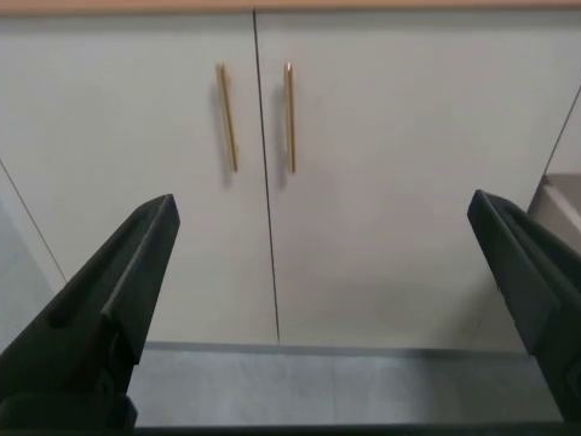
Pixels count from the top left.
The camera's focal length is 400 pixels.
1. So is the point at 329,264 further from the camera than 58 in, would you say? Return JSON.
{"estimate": false}
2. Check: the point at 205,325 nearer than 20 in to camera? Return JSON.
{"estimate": false}
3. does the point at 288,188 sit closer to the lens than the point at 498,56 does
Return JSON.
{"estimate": false}
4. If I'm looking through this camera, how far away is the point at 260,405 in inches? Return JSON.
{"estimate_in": 31.7}
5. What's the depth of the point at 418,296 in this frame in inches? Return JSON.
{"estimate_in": 27.3}
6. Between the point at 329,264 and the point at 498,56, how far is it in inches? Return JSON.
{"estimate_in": 14.9}
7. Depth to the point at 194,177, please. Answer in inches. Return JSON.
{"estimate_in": 21.9}
